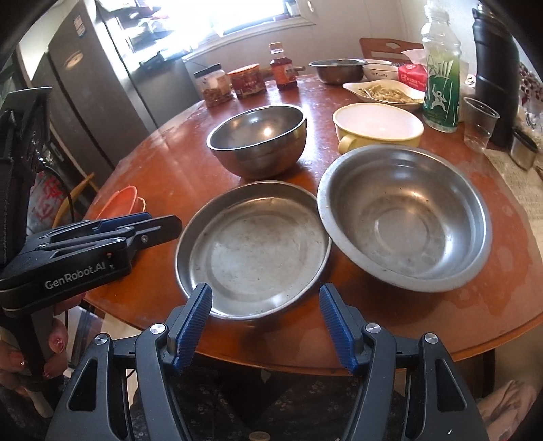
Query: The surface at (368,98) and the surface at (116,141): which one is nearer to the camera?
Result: the surface at (368,98)
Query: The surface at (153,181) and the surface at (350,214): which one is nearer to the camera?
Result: the surface at (350,214)
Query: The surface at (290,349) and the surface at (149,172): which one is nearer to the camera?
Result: the surface at (290,349)
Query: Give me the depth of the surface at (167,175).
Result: around 13.5 inches
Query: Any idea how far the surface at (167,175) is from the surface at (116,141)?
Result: around 39.2 inches
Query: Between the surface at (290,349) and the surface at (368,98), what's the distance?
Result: around 15.2 inches
